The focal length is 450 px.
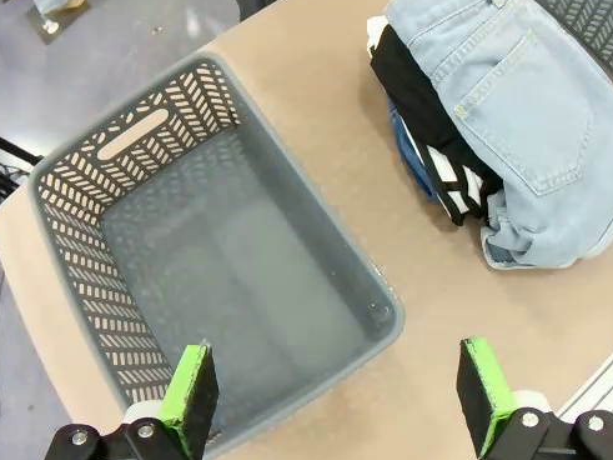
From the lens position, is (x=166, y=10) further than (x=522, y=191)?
Yes

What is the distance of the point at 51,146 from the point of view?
158.3 centimetres

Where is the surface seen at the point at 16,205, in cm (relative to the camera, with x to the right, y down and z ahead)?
(-38.8, -2.7, 51.6)

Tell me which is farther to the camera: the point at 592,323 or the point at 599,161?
the point at 592,323

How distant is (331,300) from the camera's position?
1.445 ft

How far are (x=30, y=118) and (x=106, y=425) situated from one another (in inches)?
66.54

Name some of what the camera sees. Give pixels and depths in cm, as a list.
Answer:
- light denim bottoms (528, 116): 34.2 cm

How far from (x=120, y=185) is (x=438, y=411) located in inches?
16.18

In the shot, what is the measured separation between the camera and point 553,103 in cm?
34.8

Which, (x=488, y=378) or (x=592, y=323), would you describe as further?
(x=592, y=323)

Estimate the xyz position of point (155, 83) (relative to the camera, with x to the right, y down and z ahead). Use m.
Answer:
(-0.141, -0.134, 0.386)

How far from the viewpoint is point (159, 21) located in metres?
1.69

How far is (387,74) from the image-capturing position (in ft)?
1.34

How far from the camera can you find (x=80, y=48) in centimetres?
171.3

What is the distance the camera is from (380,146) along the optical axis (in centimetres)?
48.1

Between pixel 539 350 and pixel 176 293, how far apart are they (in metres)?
0.38

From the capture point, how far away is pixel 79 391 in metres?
0.45

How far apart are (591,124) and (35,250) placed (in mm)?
635
